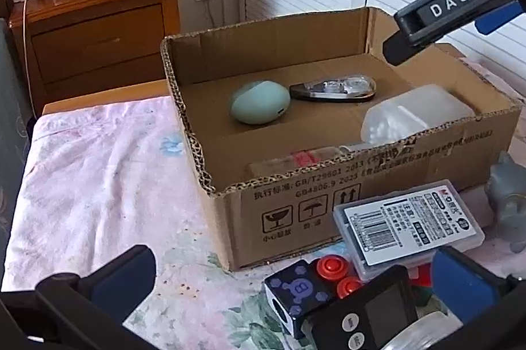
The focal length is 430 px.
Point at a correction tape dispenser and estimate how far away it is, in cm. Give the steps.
Location: (334, 89)
Edge pixels: (289, 88), (375, 88)
Size in the image = 375 - 289 = 86 px
Real size: about 8.7 cm
Distance = focal length * real size / size in the image = 430 * 8.7 / 86 = 43.5 cm
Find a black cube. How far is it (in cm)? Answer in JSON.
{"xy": [298, 293], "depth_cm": 23.6}
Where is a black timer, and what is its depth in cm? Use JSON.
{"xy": [369, 325], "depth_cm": 21.9}
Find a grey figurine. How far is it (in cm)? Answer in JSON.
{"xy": [516, 202], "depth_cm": 27.1}
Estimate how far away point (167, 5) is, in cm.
109.5
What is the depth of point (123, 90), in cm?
46.9
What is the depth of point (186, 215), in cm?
32.1
